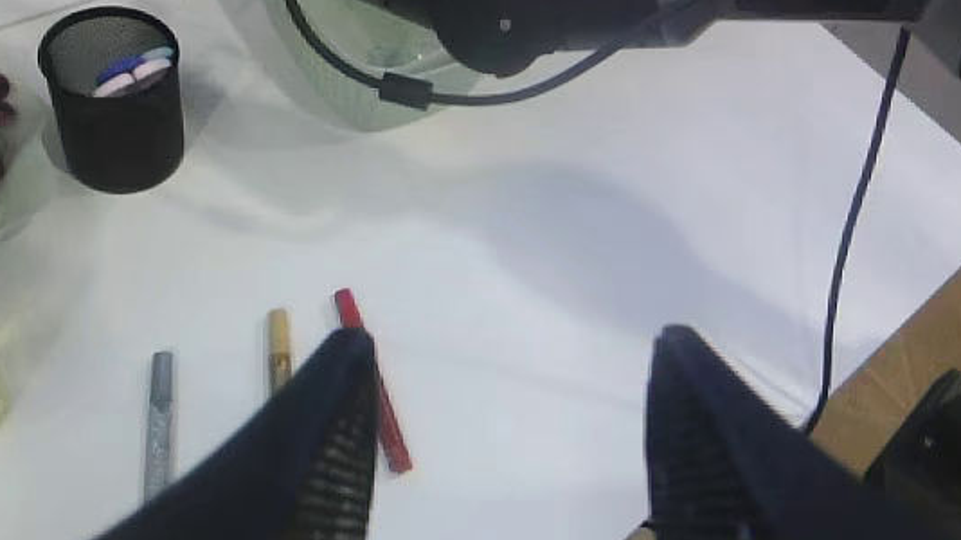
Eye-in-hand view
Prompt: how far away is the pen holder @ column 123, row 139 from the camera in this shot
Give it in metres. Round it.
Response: 0.58 m.

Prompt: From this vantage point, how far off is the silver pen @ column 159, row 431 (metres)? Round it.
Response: 0.53 m.

